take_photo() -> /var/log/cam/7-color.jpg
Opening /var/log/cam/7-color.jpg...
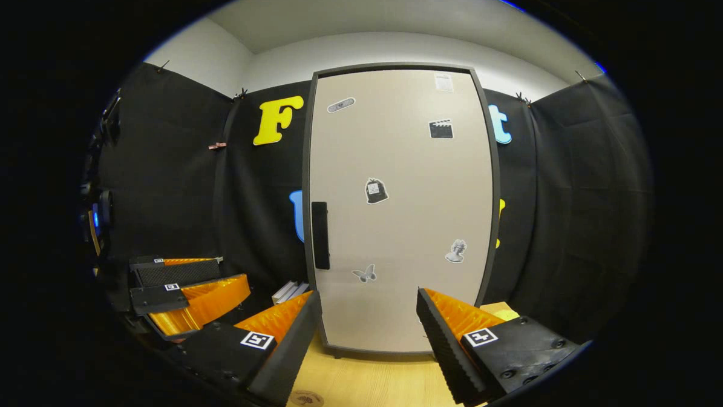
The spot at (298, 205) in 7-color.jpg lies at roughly 32.4 inches from the camera.
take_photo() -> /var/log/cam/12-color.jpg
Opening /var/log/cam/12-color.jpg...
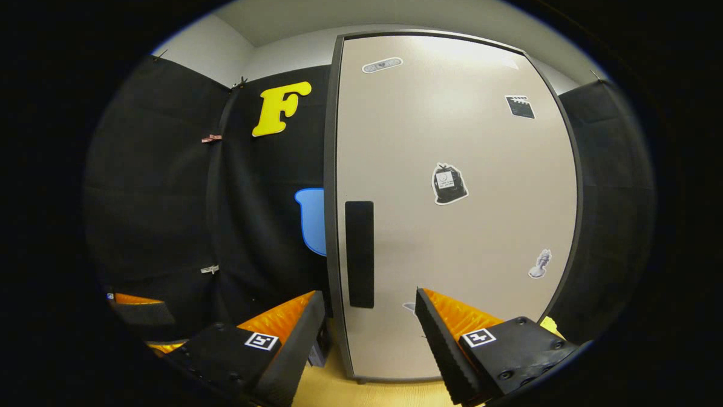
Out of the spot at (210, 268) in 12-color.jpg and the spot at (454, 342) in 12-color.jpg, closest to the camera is the spot at (454, 342) in 12-color.jpg.
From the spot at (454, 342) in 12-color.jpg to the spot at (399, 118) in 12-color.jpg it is 10.4 inches.
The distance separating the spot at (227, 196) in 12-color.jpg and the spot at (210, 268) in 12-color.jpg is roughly 14.9 inches.
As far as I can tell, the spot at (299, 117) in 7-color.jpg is 33.0 inches from the camera.
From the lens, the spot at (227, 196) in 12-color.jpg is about 27.6 inches away.
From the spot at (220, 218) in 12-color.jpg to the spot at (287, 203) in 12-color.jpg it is 13.6 inches.
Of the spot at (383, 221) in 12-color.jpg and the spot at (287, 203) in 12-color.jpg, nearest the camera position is the spot at (383, 221) in 12-color.jpg.
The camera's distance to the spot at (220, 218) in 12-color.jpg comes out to 27.0 inches.
